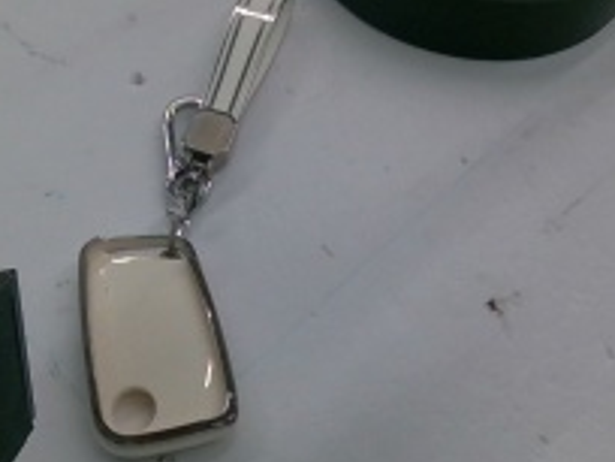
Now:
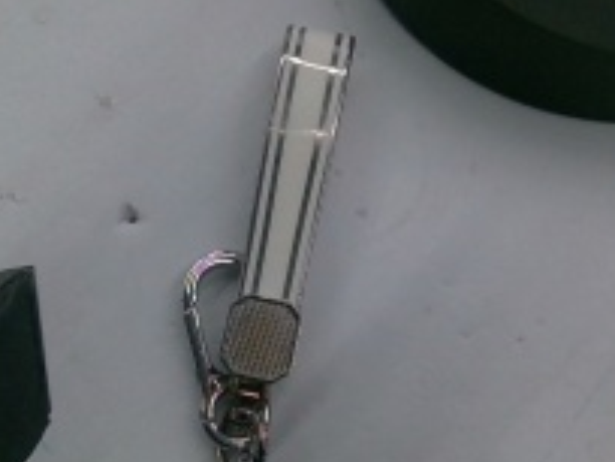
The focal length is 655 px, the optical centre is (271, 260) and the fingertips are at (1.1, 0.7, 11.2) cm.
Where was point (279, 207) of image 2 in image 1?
[232, 62]
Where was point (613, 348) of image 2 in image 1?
[449, 181]
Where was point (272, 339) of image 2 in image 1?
[217, 132]
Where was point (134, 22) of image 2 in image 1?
out of view
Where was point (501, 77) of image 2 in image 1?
[394, 25]
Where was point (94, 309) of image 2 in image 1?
[106, 125]
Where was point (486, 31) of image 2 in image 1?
out of view
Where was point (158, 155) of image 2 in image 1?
[161, 49]
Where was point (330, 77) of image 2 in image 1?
[275, 7]
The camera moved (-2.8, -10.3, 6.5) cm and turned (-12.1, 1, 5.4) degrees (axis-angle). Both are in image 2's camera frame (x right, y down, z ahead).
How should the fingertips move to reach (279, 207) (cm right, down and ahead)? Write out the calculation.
Same point in image 1: (232, 62)
Lens distortion: small
With the camera's turn undone = (232, 62) rotated by (12.1, -1, -5.4) degrees = (189, -96)
Shift in y = -96 - 207 = -303 px
Pixels from centre = -96 - 260 = -356 px
Depth = (focal length * move down - pixels from centre * move ahead) / shift = (655 * (-10.3) - (-356) * 6.5) / (-303) = (-6746.5 - (-2314)) / (-303) = -4432.5 / (-303) = 14.6 cm
Right of the camera = (x - centre x) * depth / focal length = (279 - 271) * 14.6 / 655 = 0.2 cm
Down from the camera = (y - centre y) * depth / focal length = (207 - 260) * 14.6 / 655 = -1.2 cm
From the fingertips = (right, down, depth) - fingertips = (0.2, -1.2, 14.6) - (1.1, 0.7, 11.2) = (-0.9, -1.9, 3.4) cm
Between the fingers? no
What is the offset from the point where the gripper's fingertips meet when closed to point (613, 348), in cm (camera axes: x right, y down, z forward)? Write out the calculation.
Same point in image 1: (449, 181)
Lens distortion: small
With the camera's turn undone = (449, 181) rotated by (12.1, -1, -5.4) degrees = (430, 19)
Shift in y = 19 - 348 = -329 px
Pixels from centre = 19 - 260 = -241 px
Depth = (focal length * move down - pixels from centre * move ahead) / shift = (655 * (-10.3) - (-241) * 6.5) / (-329) = (-6746.5 - (-1566.5)) / (-329) = -5180 / (-329) = 15.7 cm
Right of the camera = (x - centre x) * depth / focal length = (613 - 271) * 15.7 / 655 = 8.2 cm
Down from the camera = (y - centre y) * depth / focal length = (348 - 260) * 15.7 / 655 = 2.1 cm
From the fingertips = (right, down, depth) - fingertips = (8.2, 2.1, 15.7) - (1.1, 0.7, 11.2) = (7.1, 1.4, 4.5) cm
Between the fingers? no
